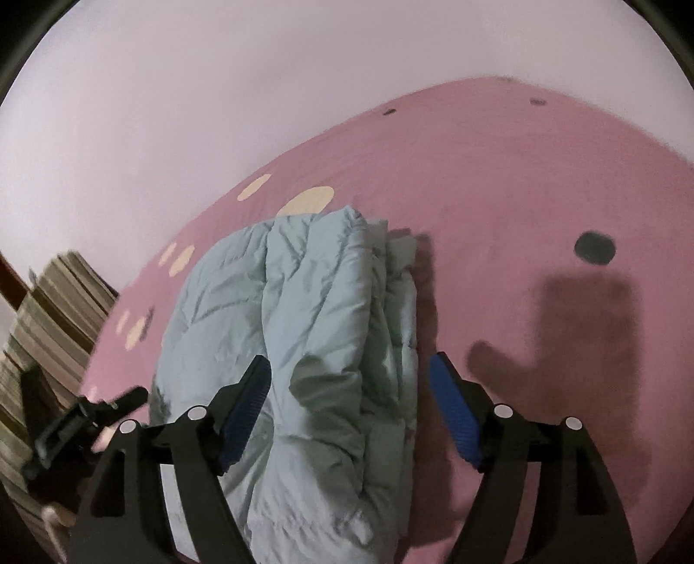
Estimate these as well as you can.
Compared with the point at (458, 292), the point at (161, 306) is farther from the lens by 30.0 cm.
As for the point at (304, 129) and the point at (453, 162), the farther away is the point at (304, 129).
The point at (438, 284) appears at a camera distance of 20.5 cm.
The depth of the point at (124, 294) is 87.5 cm.
